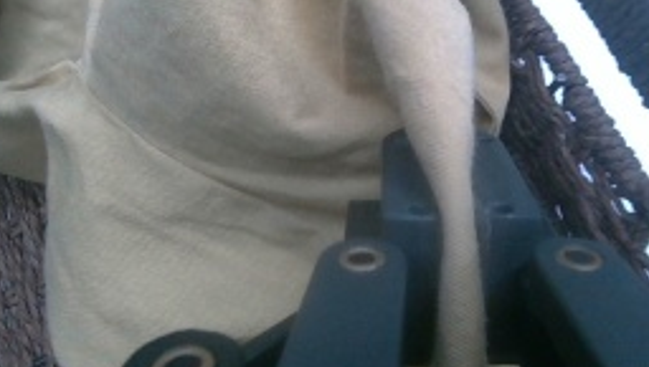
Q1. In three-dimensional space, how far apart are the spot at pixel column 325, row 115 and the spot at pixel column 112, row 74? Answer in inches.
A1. It comes to 1.9 in.

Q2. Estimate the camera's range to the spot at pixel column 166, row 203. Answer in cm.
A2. About 11.9 cm from the camera.

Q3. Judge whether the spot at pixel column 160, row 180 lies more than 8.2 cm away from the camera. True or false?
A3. true

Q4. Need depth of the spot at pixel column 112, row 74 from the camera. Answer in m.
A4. Roughly 0.118 m from the viewpoint.

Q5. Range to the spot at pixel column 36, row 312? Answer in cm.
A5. The spot at pixel column 36, row 312 sits about 21.3 cm away.

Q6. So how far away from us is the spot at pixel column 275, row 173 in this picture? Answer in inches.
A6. The depth is 4.6 in.

